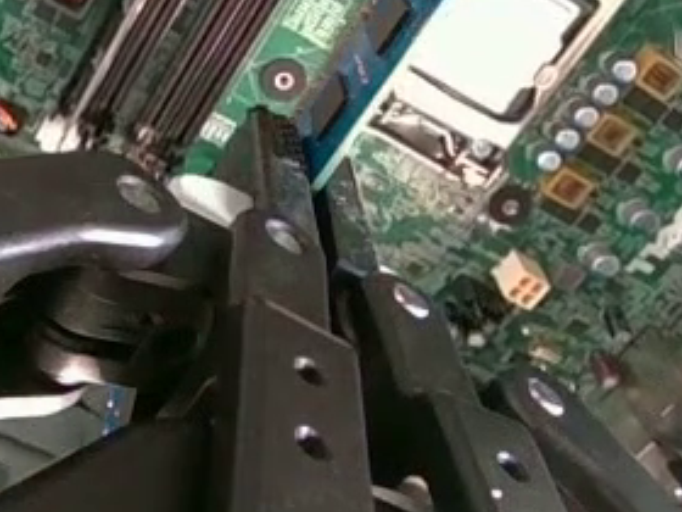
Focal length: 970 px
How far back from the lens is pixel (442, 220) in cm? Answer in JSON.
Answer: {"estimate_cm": 27.8}
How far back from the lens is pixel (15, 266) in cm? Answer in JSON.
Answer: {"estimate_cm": 9.6}
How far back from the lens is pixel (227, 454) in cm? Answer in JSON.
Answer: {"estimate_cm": 8.3}
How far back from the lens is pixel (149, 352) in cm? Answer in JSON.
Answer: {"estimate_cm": 11.4}
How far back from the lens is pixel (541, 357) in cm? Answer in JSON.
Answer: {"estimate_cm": 30.6}
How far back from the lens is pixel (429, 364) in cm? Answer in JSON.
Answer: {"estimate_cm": 11.9}
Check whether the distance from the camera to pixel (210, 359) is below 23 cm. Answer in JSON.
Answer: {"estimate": true}
